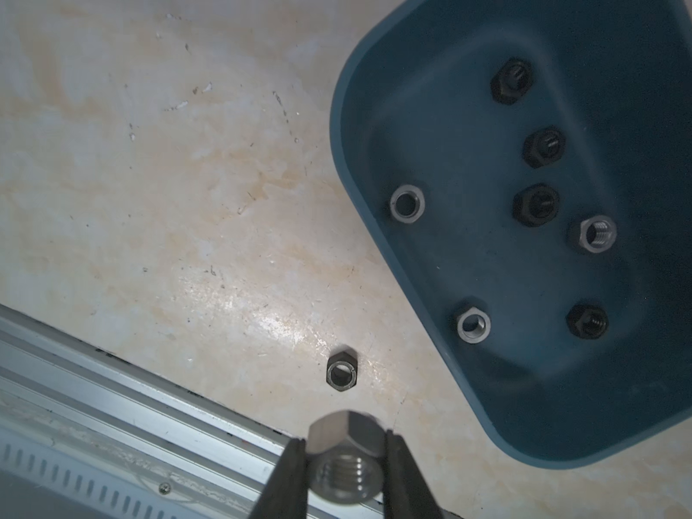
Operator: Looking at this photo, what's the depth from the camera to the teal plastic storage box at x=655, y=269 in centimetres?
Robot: 19.7
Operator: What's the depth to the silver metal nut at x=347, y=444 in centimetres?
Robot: 8.5
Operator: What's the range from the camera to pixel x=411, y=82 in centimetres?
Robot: 20.3
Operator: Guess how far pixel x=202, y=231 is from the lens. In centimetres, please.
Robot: 22.2
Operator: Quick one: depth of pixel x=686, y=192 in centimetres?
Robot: 16.1
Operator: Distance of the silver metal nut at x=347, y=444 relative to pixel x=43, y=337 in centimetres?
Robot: 29.3
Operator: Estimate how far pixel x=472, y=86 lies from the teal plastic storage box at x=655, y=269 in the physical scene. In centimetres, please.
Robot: 16.9
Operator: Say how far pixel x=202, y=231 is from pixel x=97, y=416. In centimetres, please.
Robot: 18.0
